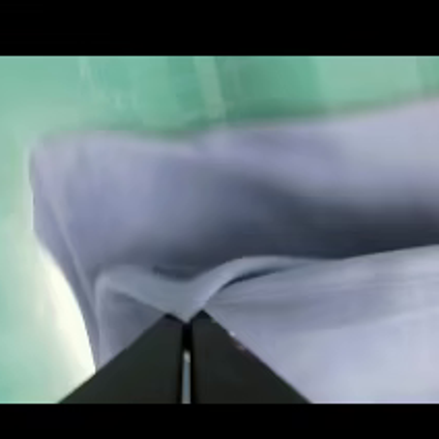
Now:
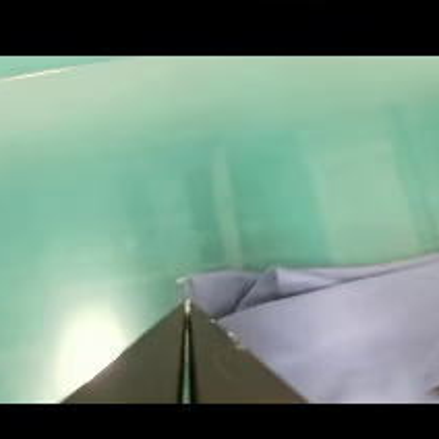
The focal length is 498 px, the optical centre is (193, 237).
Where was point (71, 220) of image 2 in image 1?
out of view
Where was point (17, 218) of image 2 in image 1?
out of view
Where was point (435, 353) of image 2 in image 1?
out of view
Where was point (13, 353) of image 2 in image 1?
out of view
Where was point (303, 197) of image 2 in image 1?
out of view
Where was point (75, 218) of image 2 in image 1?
out of view
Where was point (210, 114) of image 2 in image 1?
out of view
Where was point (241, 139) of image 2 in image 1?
out of view
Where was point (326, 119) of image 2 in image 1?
out of view
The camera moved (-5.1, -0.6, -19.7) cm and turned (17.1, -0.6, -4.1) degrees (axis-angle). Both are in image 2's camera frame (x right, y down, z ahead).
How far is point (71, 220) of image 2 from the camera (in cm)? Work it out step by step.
In image 1: out of view, so can't triangulate
Depth ≈ 46.2 cm
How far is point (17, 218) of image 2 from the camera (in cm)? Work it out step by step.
In image 1: out of view, so can't triangulate
Depth ≈ 46.1 cm
